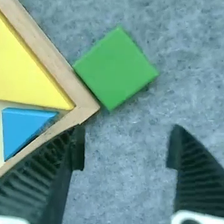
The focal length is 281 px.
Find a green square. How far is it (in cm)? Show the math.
Position in the image: (114, 68)
Opposite edges: (94, 45), (135, 93)
Span in the image = √((135 − 94)² + (93 − 45)²) = 63 px
Physical span ≈ 3.6 cm
Distance = focal length × physical span / span in the image = 281 × 3.6 / 63 = 16.1 cm
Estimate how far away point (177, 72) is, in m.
0.161
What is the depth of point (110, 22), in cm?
16.3
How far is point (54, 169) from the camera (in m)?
0.097
